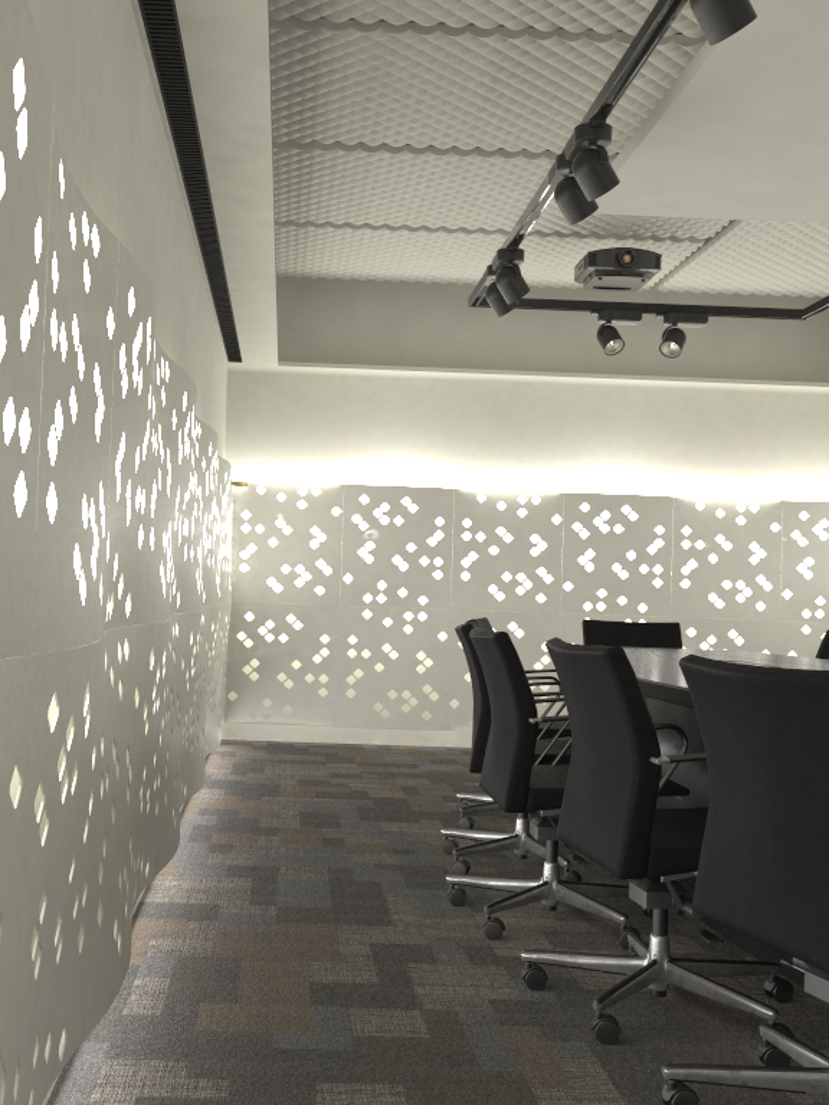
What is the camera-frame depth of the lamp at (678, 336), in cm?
542.3
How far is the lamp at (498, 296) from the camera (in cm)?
476.1
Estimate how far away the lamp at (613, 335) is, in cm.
540.9
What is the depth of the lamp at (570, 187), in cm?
355.4
